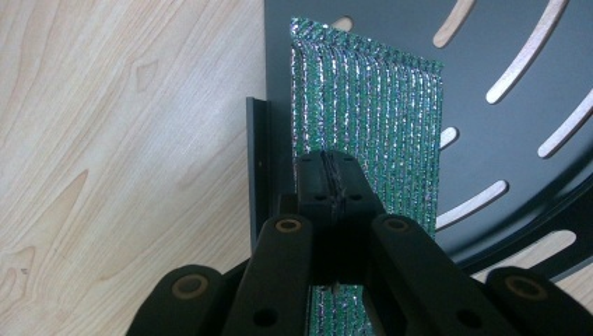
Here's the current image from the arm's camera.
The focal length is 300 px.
- the surface at (x=515, y=123) or the surface at (x=10, y=223) in front: The surface at (x=515, y=123).
- closer: the surface at (x=322, y=203) or the surface at (x=221, y=101): The surface at (x=322, y=203).
- relative depth the surface at (x=130, y=171) wrt the surface at (x=529, y=245): 31 mm.
